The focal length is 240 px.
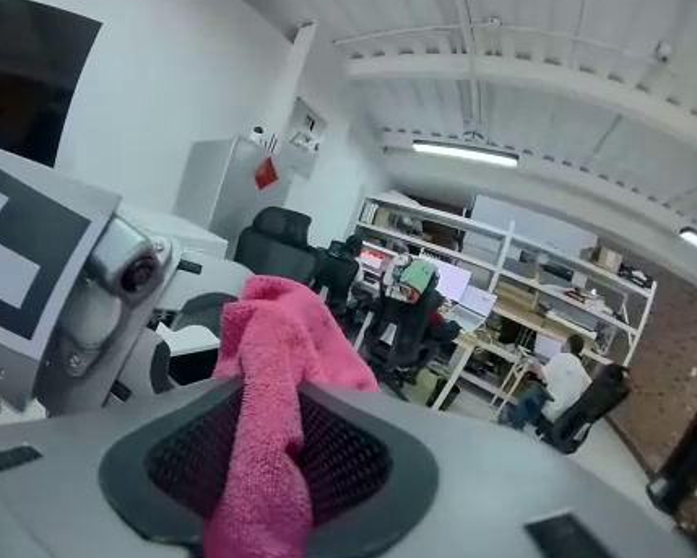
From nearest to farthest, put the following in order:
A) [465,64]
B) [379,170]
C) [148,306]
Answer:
[148,306] → [465,64] → [379,170]

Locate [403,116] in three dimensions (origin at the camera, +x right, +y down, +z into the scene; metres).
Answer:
(0.806, -2.020, 2.839)

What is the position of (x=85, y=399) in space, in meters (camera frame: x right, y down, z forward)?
(-0.102, 0.055, 0.058)

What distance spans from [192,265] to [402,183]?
457.5 cm

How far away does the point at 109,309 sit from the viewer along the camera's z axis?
0.223 feet

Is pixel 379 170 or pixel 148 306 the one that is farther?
pixel 379 170

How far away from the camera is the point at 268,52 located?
1.43 m

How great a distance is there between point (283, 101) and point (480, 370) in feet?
12.17

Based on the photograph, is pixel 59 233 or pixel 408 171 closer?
pixel 59 233

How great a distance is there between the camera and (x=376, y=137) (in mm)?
3247

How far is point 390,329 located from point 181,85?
7.656 ft

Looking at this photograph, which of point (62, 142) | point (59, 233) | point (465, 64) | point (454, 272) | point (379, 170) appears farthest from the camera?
point (379, 170)

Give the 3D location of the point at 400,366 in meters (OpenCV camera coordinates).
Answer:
(0.424, 0.685, 1.958)

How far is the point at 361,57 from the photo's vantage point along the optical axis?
1918mm

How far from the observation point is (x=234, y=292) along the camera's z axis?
12.6 centimetres

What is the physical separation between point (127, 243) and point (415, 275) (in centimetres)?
176.7

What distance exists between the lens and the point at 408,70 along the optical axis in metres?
1.75

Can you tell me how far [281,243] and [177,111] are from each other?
112.2 cm

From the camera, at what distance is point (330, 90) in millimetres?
1921

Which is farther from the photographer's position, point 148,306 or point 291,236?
point 291,236

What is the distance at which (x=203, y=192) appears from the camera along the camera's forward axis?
1167 mm

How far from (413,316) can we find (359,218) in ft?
6.65

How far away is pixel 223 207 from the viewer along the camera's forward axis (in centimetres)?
116.2
